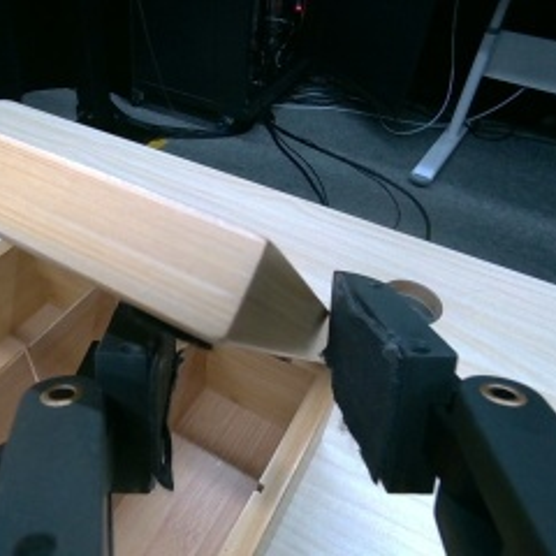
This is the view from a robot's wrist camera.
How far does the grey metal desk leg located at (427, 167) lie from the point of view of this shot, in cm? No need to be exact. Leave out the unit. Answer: 167
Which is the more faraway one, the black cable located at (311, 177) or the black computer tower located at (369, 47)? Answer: black computer tower
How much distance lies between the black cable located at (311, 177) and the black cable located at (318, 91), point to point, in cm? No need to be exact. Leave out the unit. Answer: 67
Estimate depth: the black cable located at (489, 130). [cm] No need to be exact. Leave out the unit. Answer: 196
